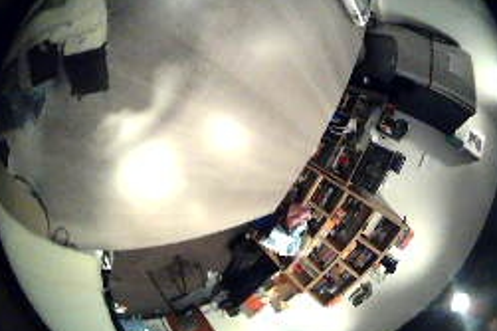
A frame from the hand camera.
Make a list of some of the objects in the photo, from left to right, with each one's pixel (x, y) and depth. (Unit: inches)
ceiling light: [147, 175], 7.2 in
red object: [298, 213], 51.3 in
wooden bookshelf: [351, 228], 59.6 in

